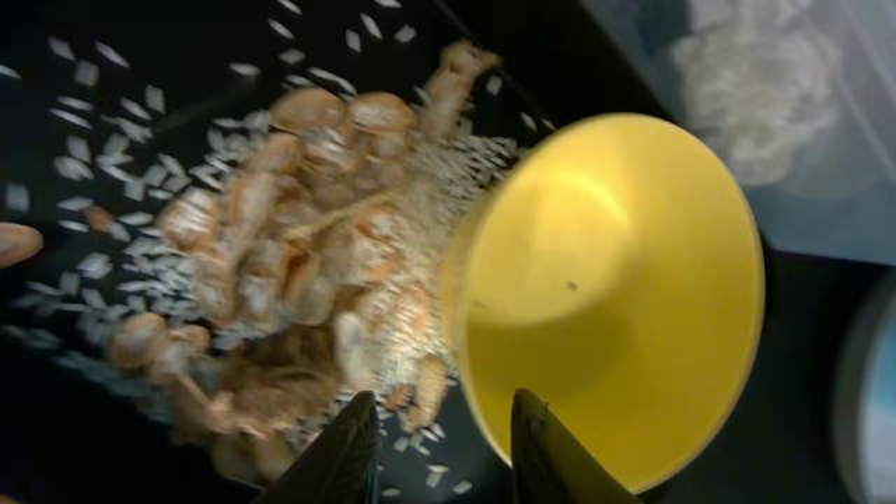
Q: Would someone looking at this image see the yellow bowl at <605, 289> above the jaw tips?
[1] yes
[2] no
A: 1
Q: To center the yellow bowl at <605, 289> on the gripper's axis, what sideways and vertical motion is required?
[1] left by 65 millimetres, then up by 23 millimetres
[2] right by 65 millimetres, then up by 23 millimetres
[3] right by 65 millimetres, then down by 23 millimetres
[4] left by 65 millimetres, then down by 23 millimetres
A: 3
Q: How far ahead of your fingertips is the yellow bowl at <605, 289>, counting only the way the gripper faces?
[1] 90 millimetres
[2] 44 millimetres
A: 1
